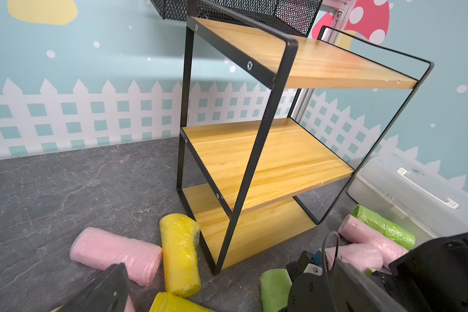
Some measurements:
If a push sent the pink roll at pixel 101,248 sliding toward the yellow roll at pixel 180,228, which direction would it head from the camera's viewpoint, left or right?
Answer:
right
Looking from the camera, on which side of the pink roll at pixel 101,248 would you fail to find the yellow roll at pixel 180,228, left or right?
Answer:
left
